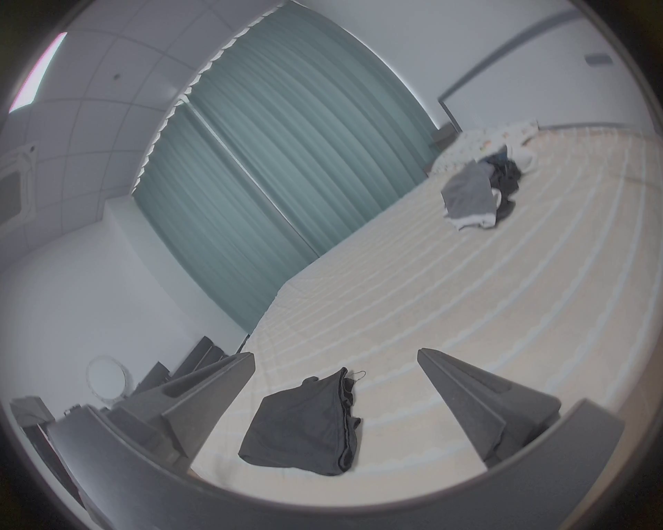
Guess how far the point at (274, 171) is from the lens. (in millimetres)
1558 millimetres.
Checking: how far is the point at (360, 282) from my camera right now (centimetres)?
65.5 centimetres.
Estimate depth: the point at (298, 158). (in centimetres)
149.8 centimetres.
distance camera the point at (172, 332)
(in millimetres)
1795 millimetres.
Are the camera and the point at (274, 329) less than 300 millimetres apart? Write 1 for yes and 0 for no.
0
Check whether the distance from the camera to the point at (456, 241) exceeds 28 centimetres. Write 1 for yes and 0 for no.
1
